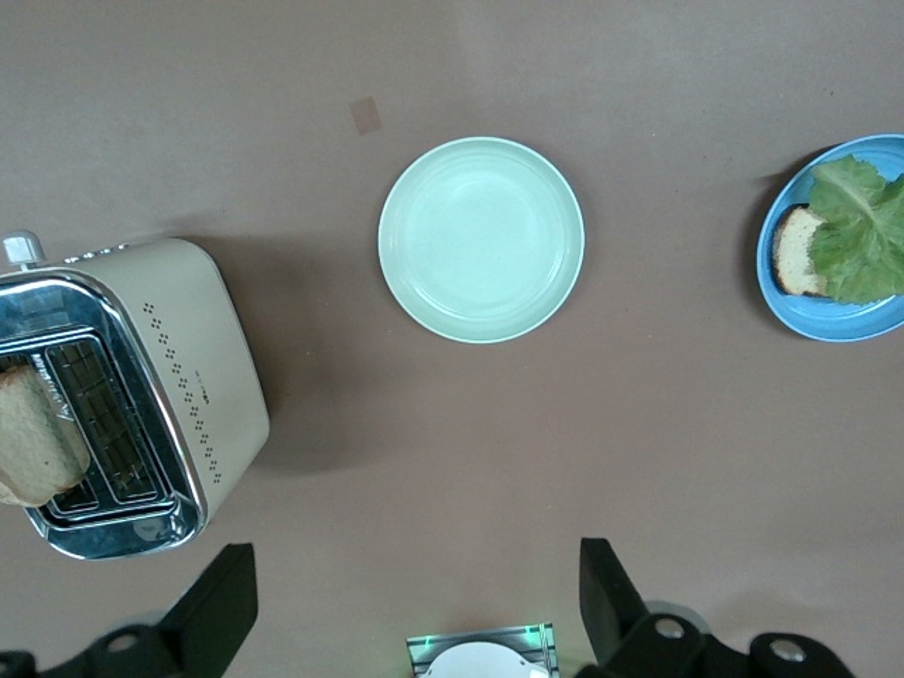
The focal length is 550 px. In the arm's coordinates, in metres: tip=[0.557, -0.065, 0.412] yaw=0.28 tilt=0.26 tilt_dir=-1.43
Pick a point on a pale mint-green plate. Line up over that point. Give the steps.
Pale mint-green plate: at (482, 225)
Where the gripper would land: (460, 266)
Offset right in the image ≈ 0.022 m
Offset up in the image ≈ 0.040 m
Image right, in the arm's axes = (cos(yaw), sin(yaw)) = (cos(0.28), sin(0.28)) = (0.961, 0.276)
Image up, in the arm's axes = (-sin(yaw), cos(yaw)) = (-0.276, 0.961)
Move = offset right * image right + offset up * image up = 0.022 * (0.961, 0.276) + 0.040 * (-0.276, 0.961) = (0.010, 0.045) m
Target = tip + move = (0.557, -0.065) + (0.010, 0.045) = (0.567, -0.020) m
Distance to move = sqrt(0.010^2 + 0.045^2) = 0.046 m
Lined up already (within 0.02 m)? 0.046 >= 0.02, so no
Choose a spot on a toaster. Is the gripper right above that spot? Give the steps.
Toaster: at (130, 331)
Where the gripper would land: (460, 266)
Offset right in the image ≈ -0.241 m
Offset up in the image ≈ -0.011 m
Image right, in the arm's axes = (cos(yaw), sin(yaw)) = (cos(0.28), sin(0.28)) = (0.961, 0.276)
Image up, in the arm's axes = (-sin(yaw), cos(yaw)) = (-0.276, 0.961)
Move = offset right * image right + offset up * image up = -0.241 * (0.961, 0.276) + (-0.011) * (-0.276, 0.961) = (-0.229, -0.077) m
Target = tip + move = (0.557, -0.065) + (-0.229, -0.077) = (0.328, -0.142) m
Distance to move = sqrt((-0.229)^2 + (-0.077)^2) = 0.242 m
Lined up (within 0.02 m)? 0.242 >= 0.02, so no
